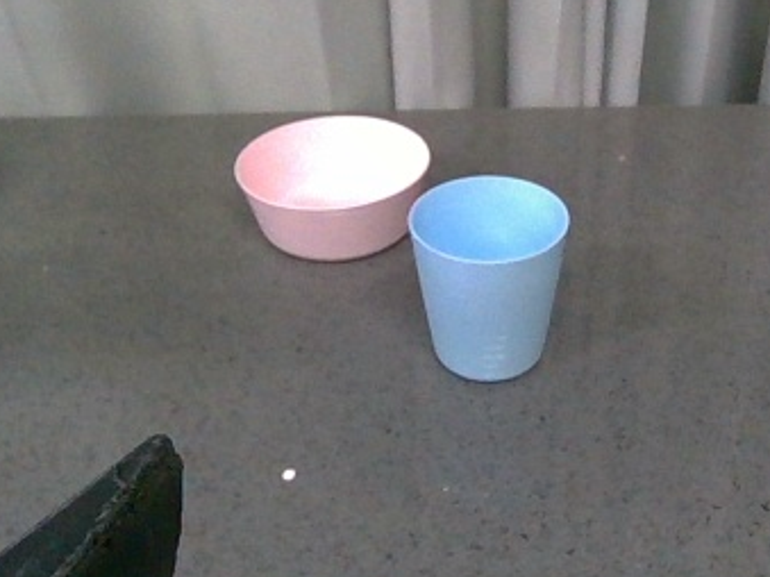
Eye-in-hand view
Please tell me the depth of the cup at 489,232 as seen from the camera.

Estimated at 473 millimeters.

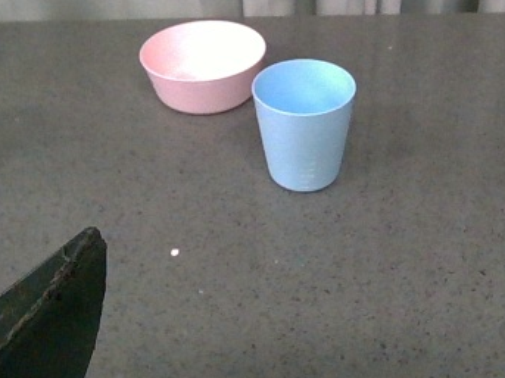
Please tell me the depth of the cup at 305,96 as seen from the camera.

Estimated at 474 millimeters.

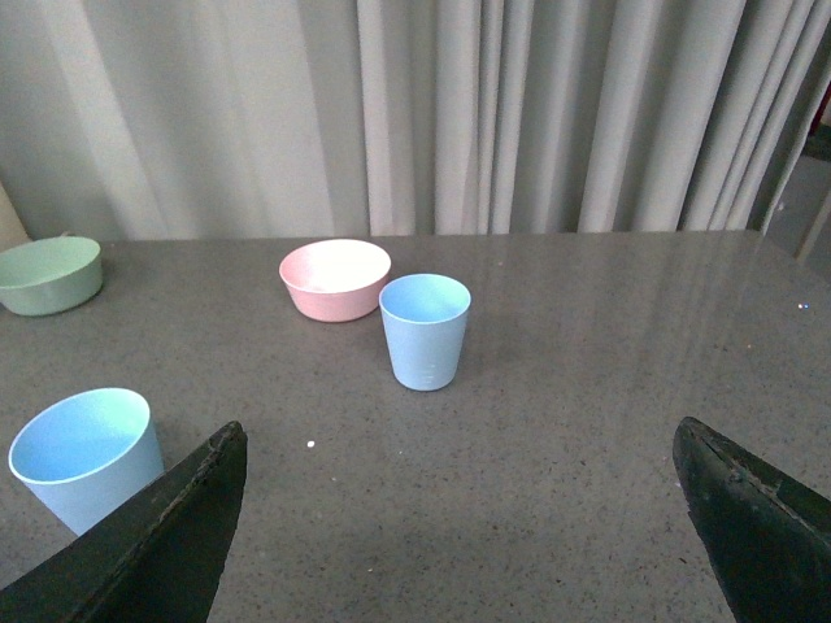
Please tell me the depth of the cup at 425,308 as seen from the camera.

Estimated at 474 millimeters.

